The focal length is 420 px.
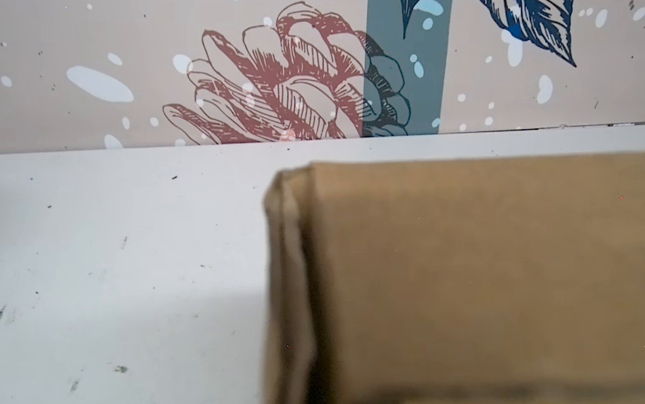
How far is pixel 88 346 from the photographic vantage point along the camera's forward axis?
22.8cm

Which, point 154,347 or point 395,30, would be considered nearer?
point 154,347

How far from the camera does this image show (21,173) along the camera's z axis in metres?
0.384

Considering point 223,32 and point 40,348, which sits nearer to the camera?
point 40,348

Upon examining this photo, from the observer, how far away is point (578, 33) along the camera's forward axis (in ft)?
1.558

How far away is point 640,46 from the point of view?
48.8 centimetres

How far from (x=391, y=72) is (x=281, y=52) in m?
0.119

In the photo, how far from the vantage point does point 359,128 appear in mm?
491

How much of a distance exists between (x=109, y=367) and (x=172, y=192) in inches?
6.77

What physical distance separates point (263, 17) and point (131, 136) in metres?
0.188

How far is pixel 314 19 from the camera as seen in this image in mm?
438

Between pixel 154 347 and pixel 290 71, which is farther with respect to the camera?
pixel 290 71

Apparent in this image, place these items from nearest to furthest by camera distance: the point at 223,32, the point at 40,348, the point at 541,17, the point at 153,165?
the point at 40,348 < the point at 153,165 < the point at 223,32 < the point at 541,17

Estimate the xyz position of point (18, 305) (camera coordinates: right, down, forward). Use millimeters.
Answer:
(-196, 62, 251)

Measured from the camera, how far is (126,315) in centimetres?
24.8

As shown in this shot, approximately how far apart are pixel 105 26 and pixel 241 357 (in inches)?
13.81

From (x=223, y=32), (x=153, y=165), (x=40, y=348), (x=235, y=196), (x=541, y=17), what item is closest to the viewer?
(x=40, y=348)

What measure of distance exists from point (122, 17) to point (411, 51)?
291 millimetres

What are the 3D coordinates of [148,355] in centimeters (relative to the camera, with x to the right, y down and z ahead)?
(-9.9, 8.1, 22.4)

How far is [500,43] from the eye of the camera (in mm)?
471

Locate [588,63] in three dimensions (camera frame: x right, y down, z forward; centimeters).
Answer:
(28.1, -13.4, 49.0)

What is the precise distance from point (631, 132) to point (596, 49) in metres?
0.091

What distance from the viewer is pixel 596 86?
1.645 feet
